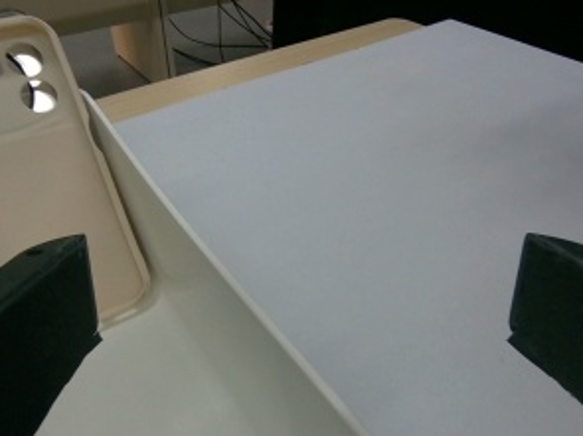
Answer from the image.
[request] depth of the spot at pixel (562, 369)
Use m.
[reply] Around 0.081 m.
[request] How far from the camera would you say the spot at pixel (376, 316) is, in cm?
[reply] Around 25.5 cm.
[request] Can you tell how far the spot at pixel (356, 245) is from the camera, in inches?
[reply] Around 11.7 in.
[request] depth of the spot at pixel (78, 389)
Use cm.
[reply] Around 20.9 cm.
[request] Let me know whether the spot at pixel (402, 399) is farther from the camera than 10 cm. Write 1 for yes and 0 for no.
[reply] 1
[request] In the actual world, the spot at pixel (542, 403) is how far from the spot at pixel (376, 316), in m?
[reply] Around 0.091 m.
